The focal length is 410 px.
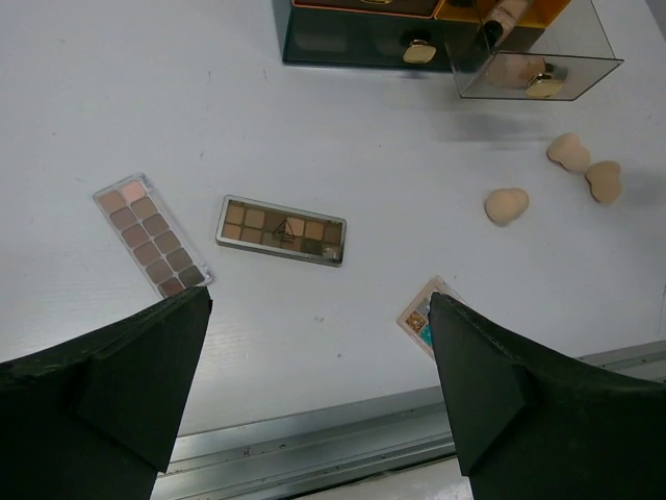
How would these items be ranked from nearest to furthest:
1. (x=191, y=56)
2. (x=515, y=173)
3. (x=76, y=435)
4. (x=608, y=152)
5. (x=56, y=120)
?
(x=76, y=435) < (x=56, y=120) < (x=191, y=56) < (x=515, y=173) < (x=608, y=152)

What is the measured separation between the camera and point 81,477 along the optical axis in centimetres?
7.8

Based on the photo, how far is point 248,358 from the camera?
377 mm

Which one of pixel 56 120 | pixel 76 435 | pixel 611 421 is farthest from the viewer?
pixel 56 120

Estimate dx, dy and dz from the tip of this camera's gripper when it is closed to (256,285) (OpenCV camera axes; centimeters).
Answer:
(-6.9, 1.5, 25.1)

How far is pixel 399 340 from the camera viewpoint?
419 millimetres

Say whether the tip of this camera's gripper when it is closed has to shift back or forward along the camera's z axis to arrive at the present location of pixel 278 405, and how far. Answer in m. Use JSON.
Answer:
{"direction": "forward", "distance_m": 0.222}

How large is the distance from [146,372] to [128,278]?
30.5cm

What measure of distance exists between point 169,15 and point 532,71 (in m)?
0.41

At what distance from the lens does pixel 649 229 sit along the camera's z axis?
1.831 feet

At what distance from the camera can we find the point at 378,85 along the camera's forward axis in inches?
20.52

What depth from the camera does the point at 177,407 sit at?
122mm

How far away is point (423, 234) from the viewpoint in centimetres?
46.5

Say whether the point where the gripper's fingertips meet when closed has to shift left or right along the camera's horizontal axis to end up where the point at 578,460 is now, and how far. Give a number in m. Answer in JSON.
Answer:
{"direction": "right", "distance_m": 0.044}

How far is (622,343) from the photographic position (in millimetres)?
488

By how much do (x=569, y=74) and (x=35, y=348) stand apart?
0.57 meters

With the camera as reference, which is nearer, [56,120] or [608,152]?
[56,120]

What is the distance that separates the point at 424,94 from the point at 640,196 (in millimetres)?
344

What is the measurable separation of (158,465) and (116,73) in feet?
1.48

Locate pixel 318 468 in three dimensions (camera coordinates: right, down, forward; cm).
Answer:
(-1.3, 19.3, 36.6)

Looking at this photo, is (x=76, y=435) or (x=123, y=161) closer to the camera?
(x=76, y=435)

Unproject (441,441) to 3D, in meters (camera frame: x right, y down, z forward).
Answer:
(0.107, 0.185, 0.402)

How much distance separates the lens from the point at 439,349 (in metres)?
0.13

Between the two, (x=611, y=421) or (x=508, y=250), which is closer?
(x=611, y=421)

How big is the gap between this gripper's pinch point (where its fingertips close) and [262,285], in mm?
261

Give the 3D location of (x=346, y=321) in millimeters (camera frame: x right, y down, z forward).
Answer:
(13, 68, 411)

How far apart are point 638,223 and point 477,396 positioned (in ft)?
1.98
